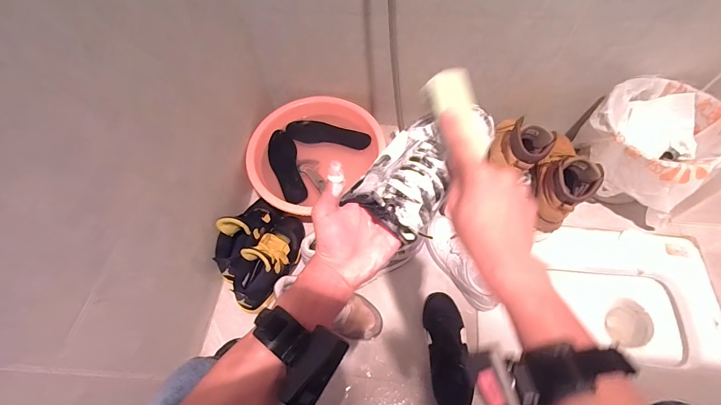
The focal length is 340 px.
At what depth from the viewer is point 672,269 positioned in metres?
0.927

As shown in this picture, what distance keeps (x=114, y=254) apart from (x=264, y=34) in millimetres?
644

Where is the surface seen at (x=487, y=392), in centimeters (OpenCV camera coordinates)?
(9.8, 14.6, 26.4)

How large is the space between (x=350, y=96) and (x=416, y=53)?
0.775 feet

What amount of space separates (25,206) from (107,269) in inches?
6.83

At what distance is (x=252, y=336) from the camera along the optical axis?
13.16 inches

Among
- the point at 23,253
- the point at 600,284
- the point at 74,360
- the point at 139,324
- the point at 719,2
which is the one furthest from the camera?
the point at 600,284

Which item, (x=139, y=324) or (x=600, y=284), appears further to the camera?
(x=600, y=284)

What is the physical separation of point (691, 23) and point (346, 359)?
111.6cm

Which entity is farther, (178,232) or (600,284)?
(600,284)

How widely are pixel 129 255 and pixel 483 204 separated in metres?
0.563

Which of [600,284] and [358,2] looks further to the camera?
[600,284]

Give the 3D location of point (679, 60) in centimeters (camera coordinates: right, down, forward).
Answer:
(80.2, -35.7, 86.5)

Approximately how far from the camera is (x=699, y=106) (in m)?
0.856

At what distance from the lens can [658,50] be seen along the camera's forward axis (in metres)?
0.845

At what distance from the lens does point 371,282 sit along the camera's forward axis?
878 millimetres

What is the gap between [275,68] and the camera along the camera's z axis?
980 millimetres

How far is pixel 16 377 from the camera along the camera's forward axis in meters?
0.427

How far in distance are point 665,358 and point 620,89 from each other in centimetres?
68.6

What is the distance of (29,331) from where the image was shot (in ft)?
1.501

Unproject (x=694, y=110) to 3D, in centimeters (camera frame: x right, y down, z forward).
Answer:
(83.8, -23.0, 86.2)

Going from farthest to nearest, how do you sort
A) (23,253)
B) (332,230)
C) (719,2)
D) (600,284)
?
(600,284)
(719,2)
(23,253)
(332,230)

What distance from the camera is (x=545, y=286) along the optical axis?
281 mm
